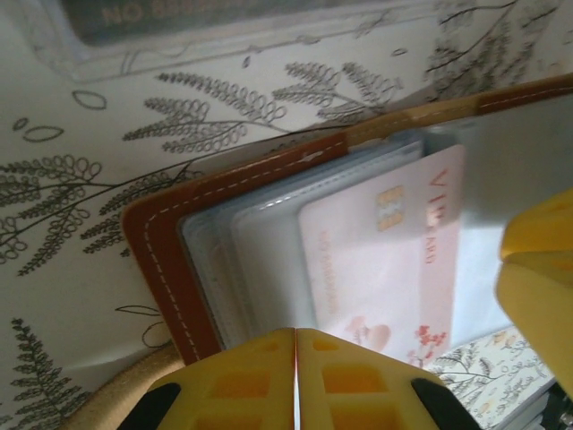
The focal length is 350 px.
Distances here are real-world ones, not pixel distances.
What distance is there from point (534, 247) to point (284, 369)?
3.16 inches

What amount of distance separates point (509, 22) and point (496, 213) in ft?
0.199

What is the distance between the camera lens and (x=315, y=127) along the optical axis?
3.52 inches

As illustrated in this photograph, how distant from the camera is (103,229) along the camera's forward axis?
0.243 ft

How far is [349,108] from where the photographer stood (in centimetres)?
9.2

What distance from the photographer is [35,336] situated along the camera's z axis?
7.5 centimetres

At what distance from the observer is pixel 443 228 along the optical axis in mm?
107

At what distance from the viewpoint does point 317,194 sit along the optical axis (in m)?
0.083

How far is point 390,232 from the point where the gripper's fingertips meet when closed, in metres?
0.040

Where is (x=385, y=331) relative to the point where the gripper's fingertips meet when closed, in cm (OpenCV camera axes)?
(2.9, 0.3, 1.8)

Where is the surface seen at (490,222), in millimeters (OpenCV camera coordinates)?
(67, 2, 116)

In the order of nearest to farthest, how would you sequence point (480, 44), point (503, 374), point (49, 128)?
point (49, 128), point (480, 44), point (503, 374)

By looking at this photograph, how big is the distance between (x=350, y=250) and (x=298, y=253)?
0.016 meters

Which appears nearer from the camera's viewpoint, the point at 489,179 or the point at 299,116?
the point at 299,116

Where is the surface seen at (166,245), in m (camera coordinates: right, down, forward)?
(-0.027, 0.007, 0.077)

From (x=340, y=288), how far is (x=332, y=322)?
11 millimetres

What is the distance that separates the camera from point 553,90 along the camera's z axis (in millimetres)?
115

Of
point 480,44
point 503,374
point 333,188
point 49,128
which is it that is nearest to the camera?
point 49,128

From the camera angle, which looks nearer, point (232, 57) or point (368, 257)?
point (232, 57)

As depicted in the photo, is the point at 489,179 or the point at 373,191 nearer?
the point at 373,191

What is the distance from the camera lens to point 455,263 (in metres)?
0.115

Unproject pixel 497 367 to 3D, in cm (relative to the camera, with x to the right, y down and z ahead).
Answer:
(12.7, 9.3, 21.1)

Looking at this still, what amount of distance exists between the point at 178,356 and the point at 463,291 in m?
0.097

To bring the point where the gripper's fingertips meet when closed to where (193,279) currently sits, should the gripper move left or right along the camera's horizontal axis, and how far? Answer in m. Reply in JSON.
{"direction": "left", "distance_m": 0.024}

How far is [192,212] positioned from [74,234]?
0.079 feet

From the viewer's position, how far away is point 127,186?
0.073 metres

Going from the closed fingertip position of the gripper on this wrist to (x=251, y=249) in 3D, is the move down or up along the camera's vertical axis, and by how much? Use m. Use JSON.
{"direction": "up", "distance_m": 0.027}
